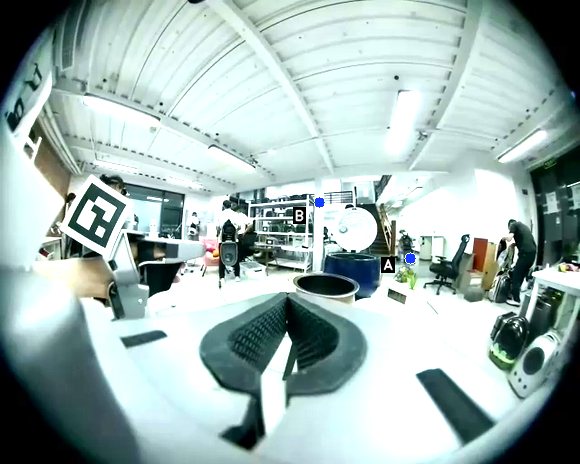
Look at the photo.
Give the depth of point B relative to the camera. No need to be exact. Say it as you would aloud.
three hundred sixty-one centimetres
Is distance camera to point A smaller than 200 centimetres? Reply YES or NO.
NO
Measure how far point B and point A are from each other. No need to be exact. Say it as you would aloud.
three hundred centimetres
